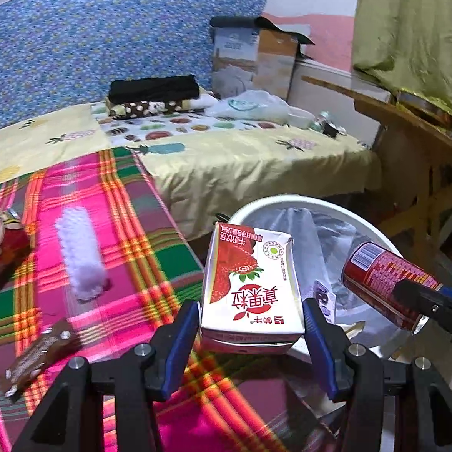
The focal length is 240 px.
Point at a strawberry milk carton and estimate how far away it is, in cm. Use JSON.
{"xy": [252, 281], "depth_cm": 12.0}
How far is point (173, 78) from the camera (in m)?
0.852
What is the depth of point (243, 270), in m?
0.125
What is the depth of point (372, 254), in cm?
17.9
